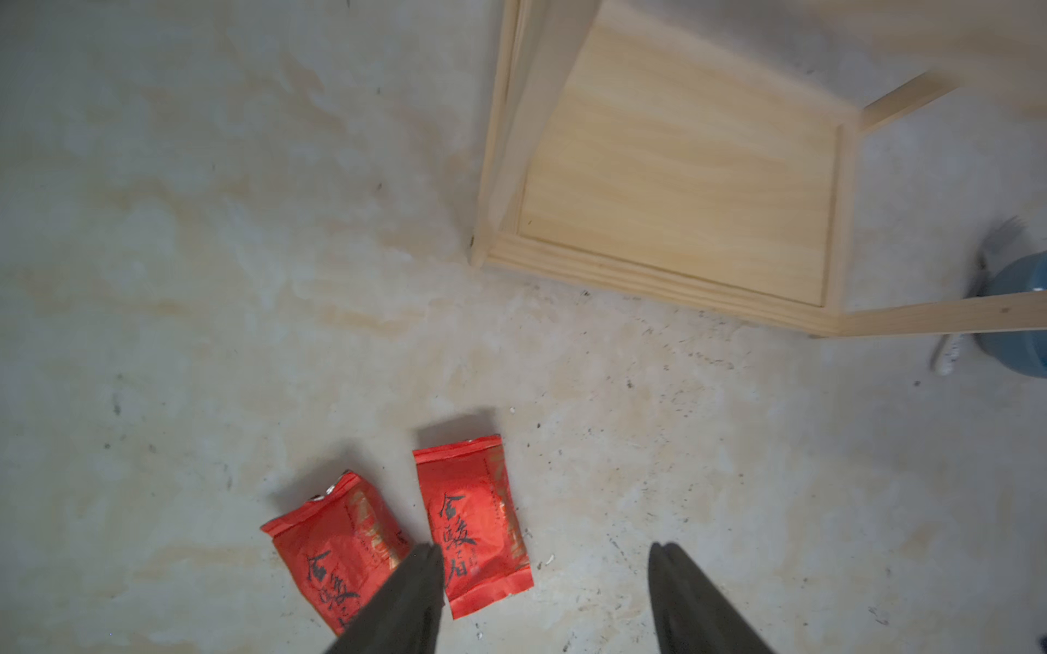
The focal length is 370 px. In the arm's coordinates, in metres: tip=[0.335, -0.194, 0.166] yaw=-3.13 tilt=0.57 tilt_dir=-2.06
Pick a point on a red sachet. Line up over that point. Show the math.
Red sachet: pixel (463, 478)
Going straight down, the gripper lands at: (470, 437)
Offset right in the image ≈ -0.004 m
Offset up in the image ≈ -0.023 m
Image right, in the arm's axes = (cos(yaw), sin(yaw)) = (cos(-3.13), sin(-3.13)) = (-1.000, -0.012)
Image up, in the arm's axes = (-sin(yaw), cos(yaw)) = (0.012, -1.000)
Move = offset right × image right + offset up × image up = -0.004 × (-1.000, -0.012) + (-0.023) × (0.012, -1.000) = (0.004, 0.023) m
Goal = tip + move = (0.335, -0.194) + (0.004, 0.023) = (0.339, -0.171) m
Length of the move = √(0.004² + 0.023²) = 0.023 m
Lined up already (within 0.02 m)? 0.023 ≥ 0.02, so no
